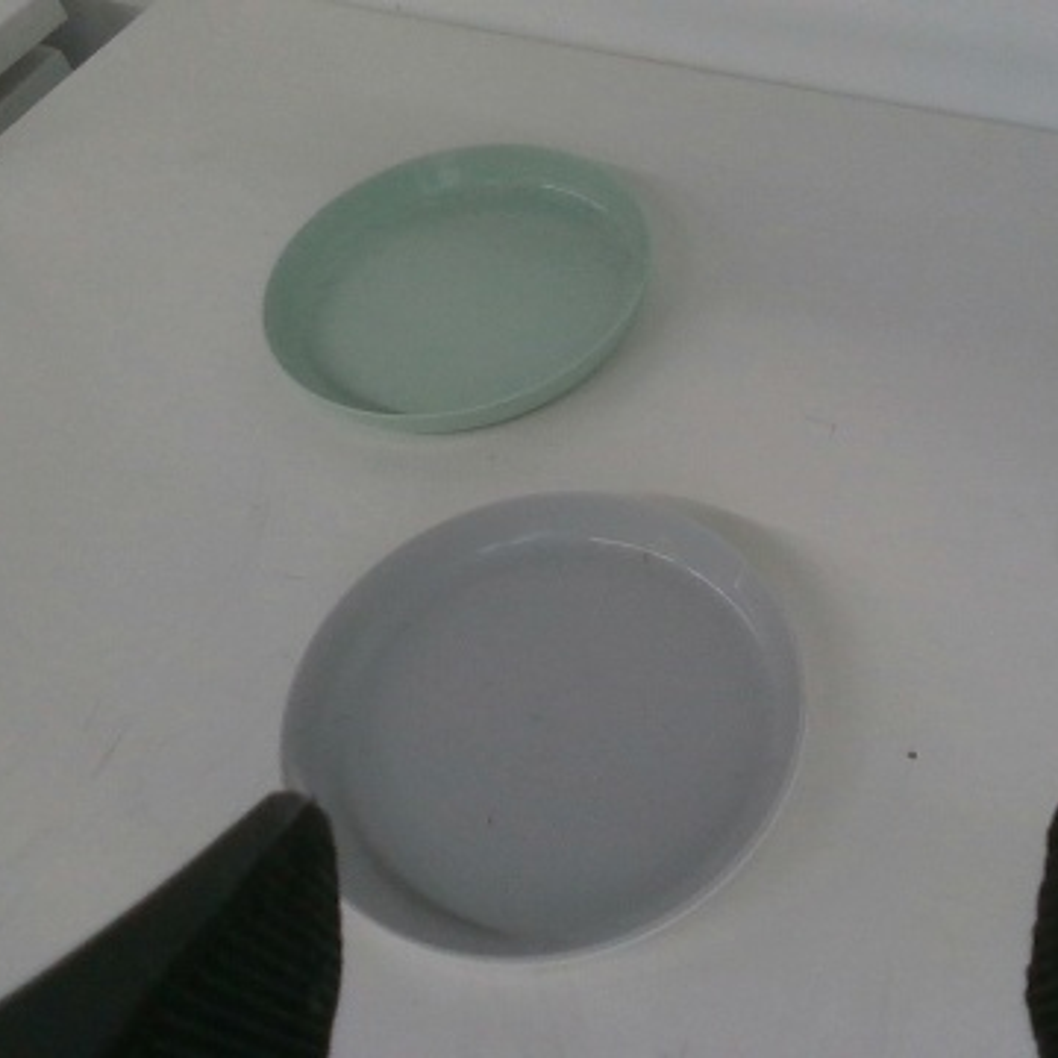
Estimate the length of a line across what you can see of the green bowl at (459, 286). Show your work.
True size ≈ 18.1 cm
Edges: (274, 351), (645, 228)
Size in pixels = sqrt((645 - 274)^2 + (351 - 228)^2) = 391 px
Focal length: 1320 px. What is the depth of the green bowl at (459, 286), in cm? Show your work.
Depth = focal length * true size / size in pixels = 1320 * 18.1 / 391 = 61.1 cm
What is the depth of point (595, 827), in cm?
44.6
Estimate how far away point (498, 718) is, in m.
0.479
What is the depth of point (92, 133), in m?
0.779
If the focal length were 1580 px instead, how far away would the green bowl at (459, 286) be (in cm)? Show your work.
Depth = focal length * true size / size in pixels = 1580 * 18.1 / 391 = 73.1 cm
